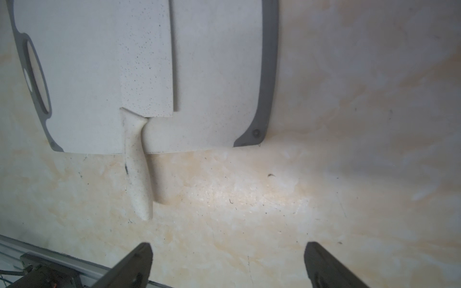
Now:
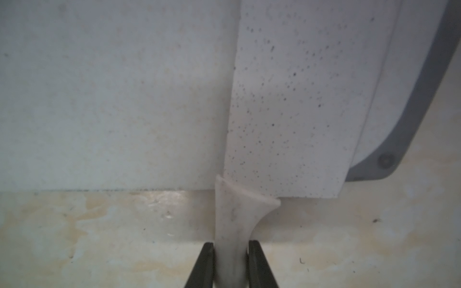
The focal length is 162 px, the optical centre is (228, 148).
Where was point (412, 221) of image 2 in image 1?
[295, 176]
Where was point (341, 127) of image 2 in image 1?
[227, 117]
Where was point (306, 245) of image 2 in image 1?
[231, 189]
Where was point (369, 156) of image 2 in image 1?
[250, 132]
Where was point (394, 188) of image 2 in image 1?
[274, 152]
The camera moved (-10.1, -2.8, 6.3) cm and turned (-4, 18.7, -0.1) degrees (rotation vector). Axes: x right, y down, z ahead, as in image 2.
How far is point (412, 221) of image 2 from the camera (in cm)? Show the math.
In image 1: (295, 176)
Lens distortion: small, but non-square pixels can throw off triangulation
Estimated depth ≈ 9.7 cm
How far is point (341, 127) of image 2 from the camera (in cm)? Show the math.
In image 1: (227, 117)
Lens distortion: small
Without the rotation = (227, 117) rotated by (4, -18.7, 0.1) degrees = (172, 103)
Disparity in x = 172 − 341 = -169 px
Pixels from centre = 172 − 228 = -56 px
Depth = (focal length × move right − pixels from centre × move ahead) / disparity = (162 × (-10.1) − (-56) × 6.3) / (-169) = (-1636.2 − (-352.8)) / (-169) = -1283.4 / (-169) = 7.6 cm
